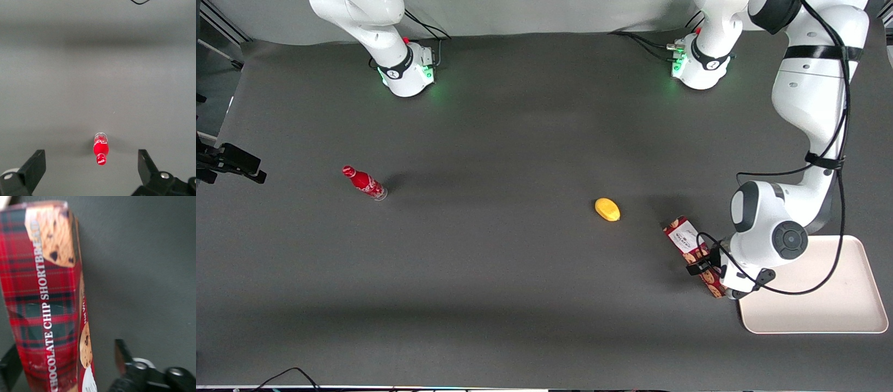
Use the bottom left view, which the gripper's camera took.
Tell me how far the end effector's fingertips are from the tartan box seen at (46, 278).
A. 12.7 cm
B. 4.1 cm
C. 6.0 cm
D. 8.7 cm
D
